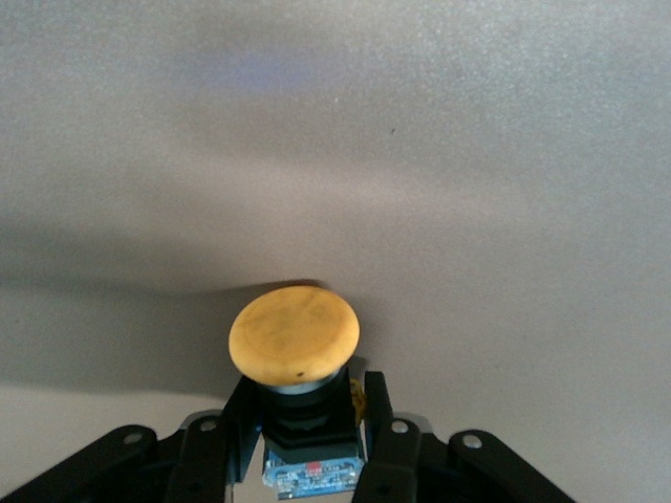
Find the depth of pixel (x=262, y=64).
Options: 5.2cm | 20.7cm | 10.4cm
10.4cm
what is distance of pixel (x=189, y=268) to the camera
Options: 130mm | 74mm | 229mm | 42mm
130mm
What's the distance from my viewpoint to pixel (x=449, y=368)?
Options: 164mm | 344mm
164mm
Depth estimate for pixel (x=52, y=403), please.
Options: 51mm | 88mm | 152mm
152mm
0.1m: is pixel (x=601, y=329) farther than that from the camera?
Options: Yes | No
Yes
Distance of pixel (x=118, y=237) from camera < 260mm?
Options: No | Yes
Yes
